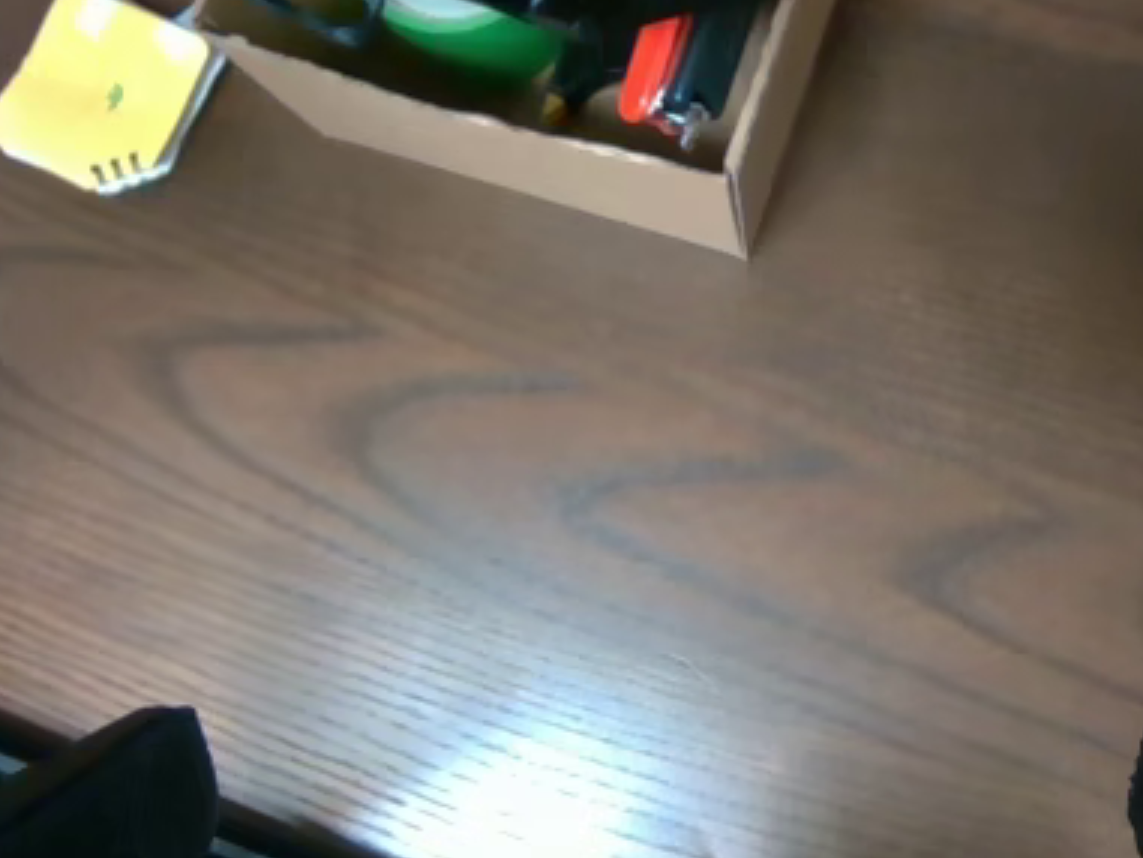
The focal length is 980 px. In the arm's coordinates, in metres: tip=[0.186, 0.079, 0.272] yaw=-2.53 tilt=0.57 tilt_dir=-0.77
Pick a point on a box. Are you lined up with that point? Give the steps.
Box: at (604, 169)
Going straight down, the gripper lands at: (757, 608)
Gap right in the picture: about -0.046 m
Gap up in the picture: about 0.145 m
Picture right, in the arm's axes = (cos(yaw), sin(yaw)) = (cos(-2.53), sin(-2.53)) = (-0.819, -0.574)
Picture up, in the arm's axes = (-sin(yaw), cos(yaw)) = (0.574, -0.819)
Move = gap right * picture right + gap up * picture up = -0.046 * (-0.819, -0.574) + 0.145 * (0.574, -0.819) = (0.121, -0.092) m
Goal = tip + move = (0.186, 0.079) + (0.121, -0.092) = (0.307, -0.013) m
Distance to move = sqrt(0.121^2 + (-0.092)^2) = 0.152 m
Lined up (within 0.02 m)? 0.152 >= 0.02, so no
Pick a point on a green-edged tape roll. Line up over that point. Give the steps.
Green-edged tape roll: at (505, 49)
Going straight down, the gripper lands at: (757, 608)
Gap right in the picture: about -0.090 m
Gap up in the picture: about 0.206 m
Picture right, in the arm's axes = (cos(yaw), sin(yaw)) = (cos(-2.53), sin(-2.53)) = (-0.819, -0.574)
Picture up, in the arm's axes = (-sin(yaw), cos(yaw)) = (0.574, -0.819)
Move = gap right * picture right + gap up * picture up = -0.090 * (-0.819, -0.574) + 0.206 * (0.574, -0.819) = (0.192, -0.117) m
Goal = tip + move = (0.186, 0.079) + (0.192, -0.117) = (0.378, -0.038) m
Distance to move = sqrt(0.192^2 + (-0.117)^2) = 0.225 m
Lined up to begin with (within 0.02 m)? 0.225 >= 0.02, so no
